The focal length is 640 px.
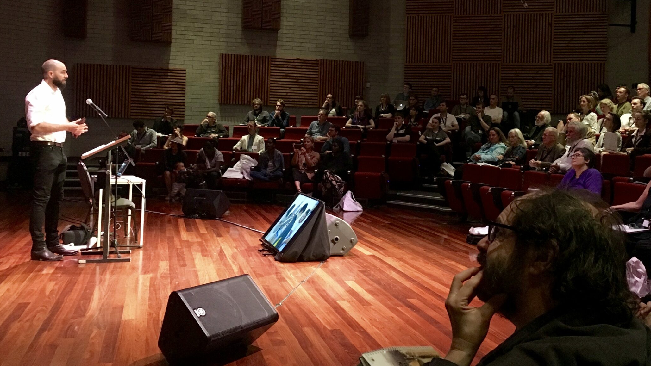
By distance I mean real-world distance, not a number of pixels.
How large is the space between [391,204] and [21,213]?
4760 mm

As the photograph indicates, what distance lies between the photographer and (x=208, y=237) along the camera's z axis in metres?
6.16

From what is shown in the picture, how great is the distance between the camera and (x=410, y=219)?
25.5 feet

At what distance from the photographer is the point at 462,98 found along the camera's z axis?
10.5m

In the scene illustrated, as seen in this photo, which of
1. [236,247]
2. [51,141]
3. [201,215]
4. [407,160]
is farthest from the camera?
[407,160]

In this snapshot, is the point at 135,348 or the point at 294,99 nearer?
the point at 135,348

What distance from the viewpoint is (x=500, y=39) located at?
39.1ft

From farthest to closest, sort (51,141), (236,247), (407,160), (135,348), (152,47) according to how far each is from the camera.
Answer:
(152,47) > (407,160) > (236,247) > (51,141) > (135,348)

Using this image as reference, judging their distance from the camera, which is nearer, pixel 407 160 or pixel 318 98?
pixel 407 160

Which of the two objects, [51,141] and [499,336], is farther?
[51,141]

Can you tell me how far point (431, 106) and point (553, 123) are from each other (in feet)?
7.22

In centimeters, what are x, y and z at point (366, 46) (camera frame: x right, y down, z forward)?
(81, -268, 1253)

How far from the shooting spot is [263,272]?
4529 mm

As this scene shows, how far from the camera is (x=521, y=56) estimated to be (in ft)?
38.7

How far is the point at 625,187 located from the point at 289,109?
829 centimetres

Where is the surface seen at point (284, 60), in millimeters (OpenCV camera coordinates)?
(-790, -2351, 12323)

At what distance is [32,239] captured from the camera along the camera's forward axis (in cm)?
504

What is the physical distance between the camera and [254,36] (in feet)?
40.1

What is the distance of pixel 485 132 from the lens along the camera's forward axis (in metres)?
9.82

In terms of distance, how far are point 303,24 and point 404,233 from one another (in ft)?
22.4

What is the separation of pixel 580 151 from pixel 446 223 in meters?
2.55

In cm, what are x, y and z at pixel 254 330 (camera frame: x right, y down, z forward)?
(-31, 65, 281)

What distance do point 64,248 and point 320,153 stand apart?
16.4ft
